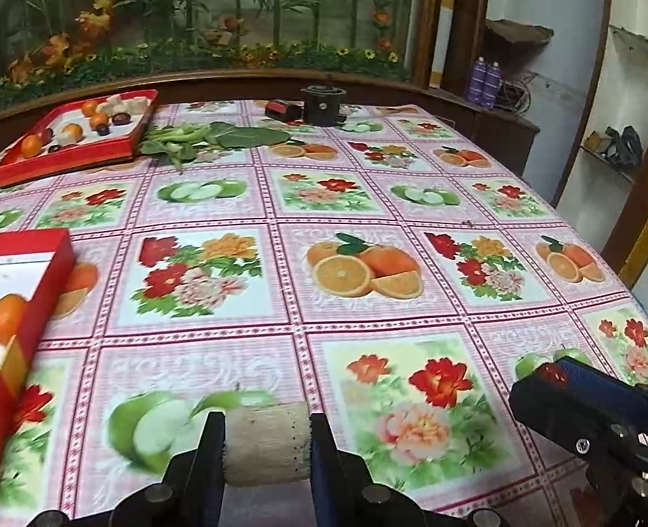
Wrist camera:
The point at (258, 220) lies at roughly 12 inches from the camera.
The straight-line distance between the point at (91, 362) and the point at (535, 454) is 10 inches.
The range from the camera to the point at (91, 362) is 7 inches.
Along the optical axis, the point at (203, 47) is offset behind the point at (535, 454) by 38 inches.
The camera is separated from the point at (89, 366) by 7 inches.
